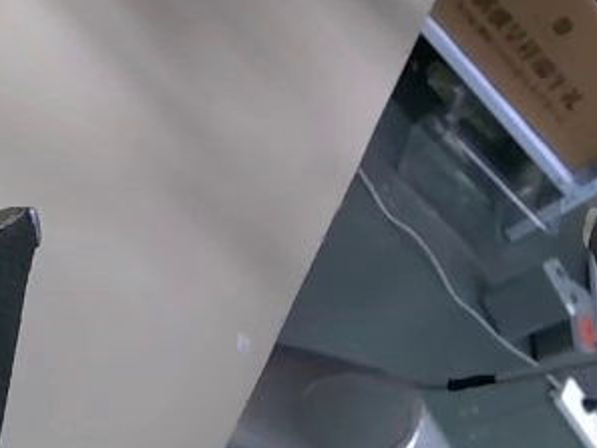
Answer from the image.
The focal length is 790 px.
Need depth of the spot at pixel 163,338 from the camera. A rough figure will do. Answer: 18cm
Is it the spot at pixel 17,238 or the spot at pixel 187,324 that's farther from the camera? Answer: the spot at pixel 187,324
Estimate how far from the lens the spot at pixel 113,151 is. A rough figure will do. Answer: 19cm
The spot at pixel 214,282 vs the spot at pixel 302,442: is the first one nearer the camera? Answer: yes
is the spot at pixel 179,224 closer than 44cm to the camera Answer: yes
